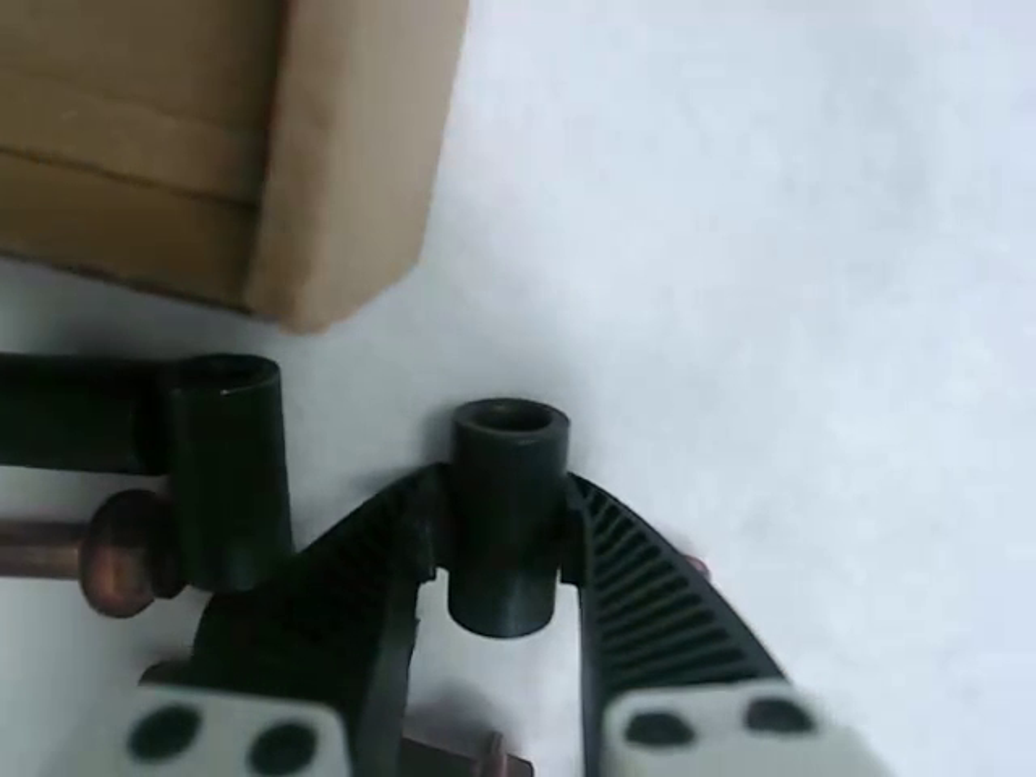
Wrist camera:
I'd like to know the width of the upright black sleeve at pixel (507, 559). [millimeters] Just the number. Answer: 20
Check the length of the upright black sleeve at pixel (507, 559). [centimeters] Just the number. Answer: 4.3
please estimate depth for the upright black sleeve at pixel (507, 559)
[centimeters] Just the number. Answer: 12.4
